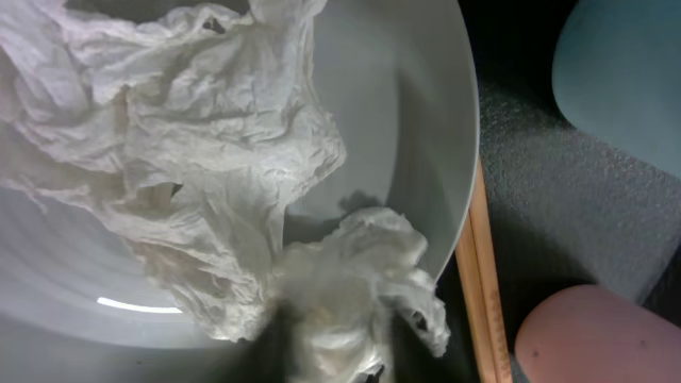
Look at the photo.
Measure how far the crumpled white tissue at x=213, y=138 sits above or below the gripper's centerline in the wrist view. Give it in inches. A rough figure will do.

2 up

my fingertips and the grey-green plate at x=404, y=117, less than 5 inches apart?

Yes.

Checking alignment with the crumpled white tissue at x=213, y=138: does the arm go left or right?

left

